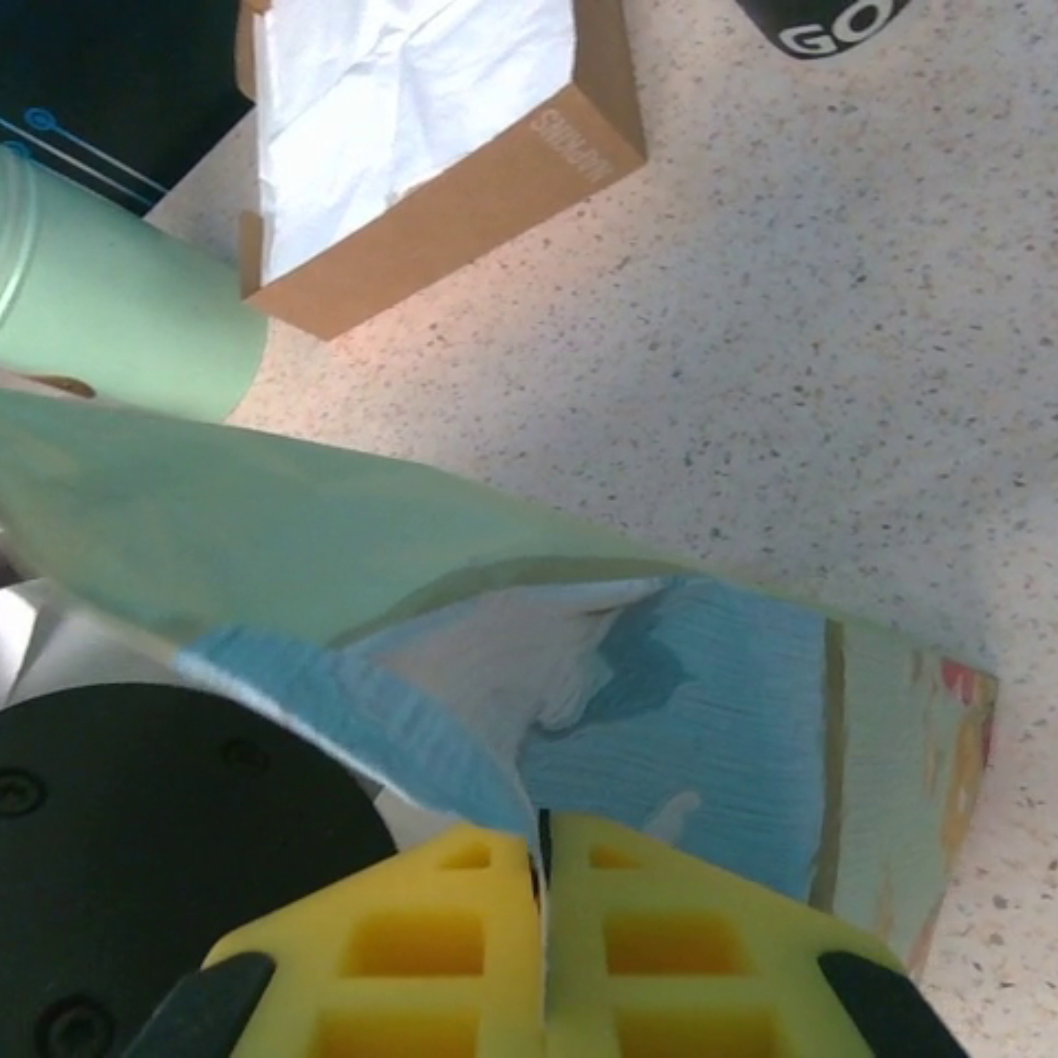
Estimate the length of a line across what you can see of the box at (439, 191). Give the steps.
True size ≈ 21.3 cm
Edge pixels: (261, 308), (632, 67)
Size in the image = √((632 − 261)² + (308 − 67)²) = 442 px
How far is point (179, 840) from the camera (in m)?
0.10
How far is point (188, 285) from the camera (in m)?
0.48
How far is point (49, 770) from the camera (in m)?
0.10
